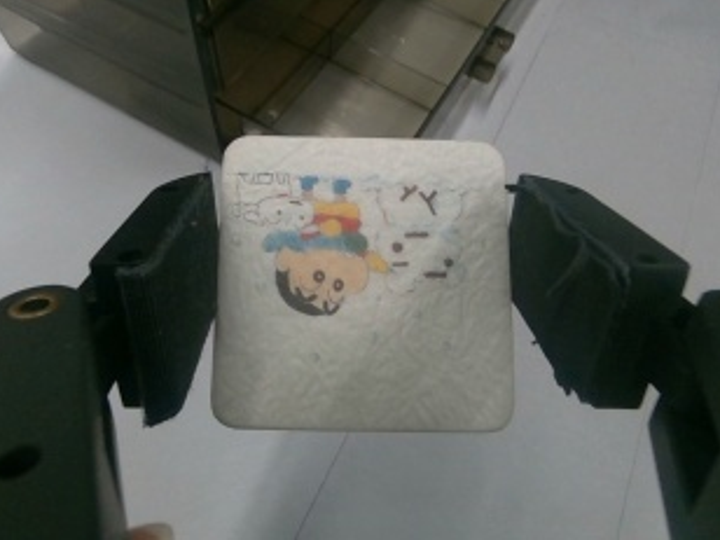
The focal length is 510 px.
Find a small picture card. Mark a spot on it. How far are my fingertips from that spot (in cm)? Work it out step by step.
Where the fingertips would meet: pixel (352, 237), depth ≈ 10.8 cm
Small picture card: pixel (365, 314), depth ≈ 8.8 cm
Ahead = object depth - fingertip depth = 8.8 - 10.8 = -2.0 cm
Right of the fingertips ≈ 0.2 cm
Down from the fingertips ≈ 1.4 cm
Total distance = √(ahead² + right² + down²) = √((-2.0)² + 0.2² + 1.4²) = 2.4 cm
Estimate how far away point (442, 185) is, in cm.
9.3
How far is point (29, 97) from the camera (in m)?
0.244
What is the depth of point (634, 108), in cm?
25.5
